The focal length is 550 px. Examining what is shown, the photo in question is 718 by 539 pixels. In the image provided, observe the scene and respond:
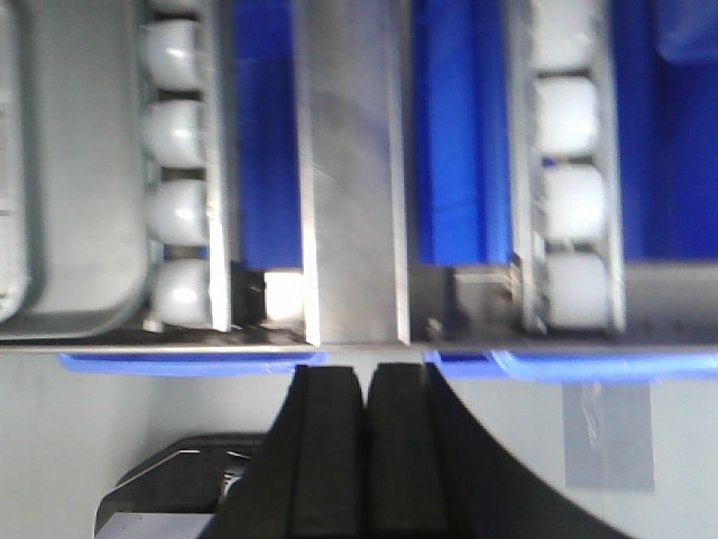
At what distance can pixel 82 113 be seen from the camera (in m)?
0.243

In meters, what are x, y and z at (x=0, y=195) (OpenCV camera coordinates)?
(-0.150, -0.023, 0.235)

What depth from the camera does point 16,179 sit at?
0.762 ft

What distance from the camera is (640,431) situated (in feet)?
2.893

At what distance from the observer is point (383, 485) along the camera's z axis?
0.081 m

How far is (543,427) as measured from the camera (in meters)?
0.889

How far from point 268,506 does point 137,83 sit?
0.708 ft

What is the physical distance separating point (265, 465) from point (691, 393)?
0.978m

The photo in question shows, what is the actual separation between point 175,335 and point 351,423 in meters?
0.168

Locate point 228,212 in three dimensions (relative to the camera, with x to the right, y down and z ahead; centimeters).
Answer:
(-5.6, -1.6, 23.9)

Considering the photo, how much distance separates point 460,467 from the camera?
0.080m

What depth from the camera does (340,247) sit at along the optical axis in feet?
0.739

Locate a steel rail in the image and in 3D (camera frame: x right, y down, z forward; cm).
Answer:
(349, 170), at (-0.4, -3.2, 22.3)

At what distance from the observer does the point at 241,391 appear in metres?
0.955

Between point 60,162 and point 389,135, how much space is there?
142 millimetres

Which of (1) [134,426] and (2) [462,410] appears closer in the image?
(2) [462,410]

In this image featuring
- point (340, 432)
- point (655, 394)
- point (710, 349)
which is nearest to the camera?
point (340, 432)

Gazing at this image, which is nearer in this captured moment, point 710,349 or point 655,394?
point 710,349
